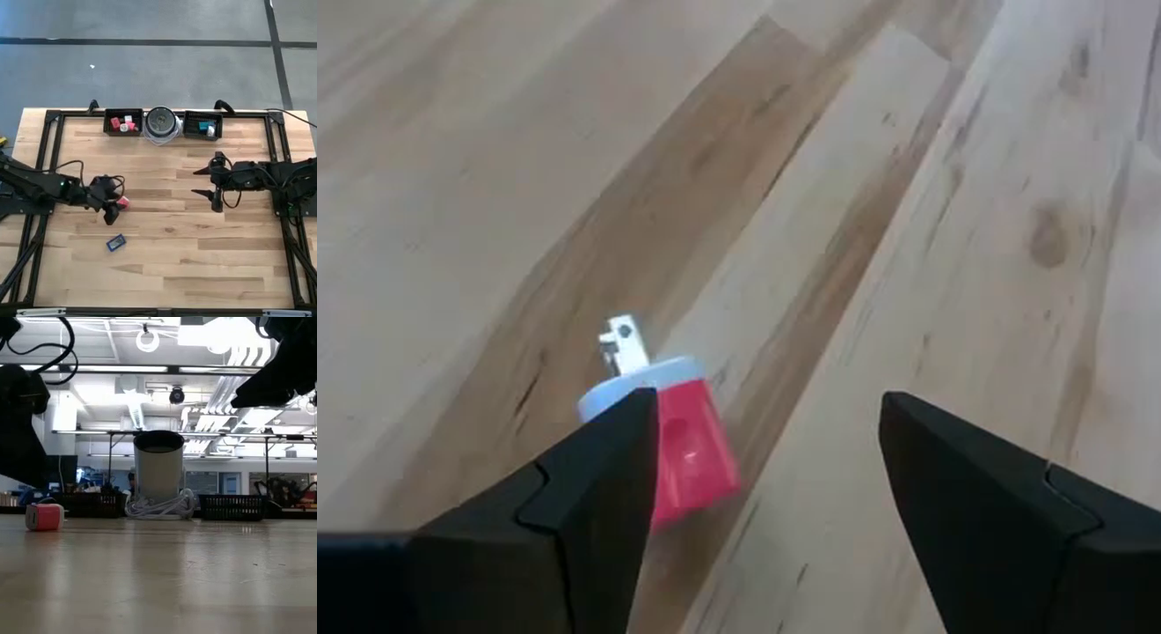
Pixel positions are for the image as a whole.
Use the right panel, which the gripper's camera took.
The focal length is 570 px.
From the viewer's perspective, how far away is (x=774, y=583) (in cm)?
15.9

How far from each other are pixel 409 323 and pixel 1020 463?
0.15 m

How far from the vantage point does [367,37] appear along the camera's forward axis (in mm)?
175

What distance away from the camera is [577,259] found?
6.82 inches

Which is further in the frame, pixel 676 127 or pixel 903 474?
pixel 676 127

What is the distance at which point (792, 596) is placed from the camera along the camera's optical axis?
16.0 cm

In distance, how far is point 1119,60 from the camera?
13.04 inches

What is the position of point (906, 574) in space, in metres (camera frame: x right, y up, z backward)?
(0.051, -0.078, -0.174)

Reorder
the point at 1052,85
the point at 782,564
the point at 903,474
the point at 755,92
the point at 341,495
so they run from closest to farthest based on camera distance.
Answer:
the point at 903,474 < the point at 341,495 < the point at 782,564 < the point at 755,92 < the point at 1052,85

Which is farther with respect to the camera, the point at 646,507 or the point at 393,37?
the point at 393,37

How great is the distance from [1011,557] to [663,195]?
0.508ft

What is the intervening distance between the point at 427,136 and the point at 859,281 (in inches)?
5.91

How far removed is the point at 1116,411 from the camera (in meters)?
0.23

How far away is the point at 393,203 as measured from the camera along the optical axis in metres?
0.16

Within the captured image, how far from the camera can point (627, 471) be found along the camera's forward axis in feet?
0.27

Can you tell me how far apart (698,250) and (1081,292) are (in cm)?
17.0

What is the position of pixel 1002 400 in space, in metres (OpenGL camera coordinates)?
(0.096, -0.031, -0.212)
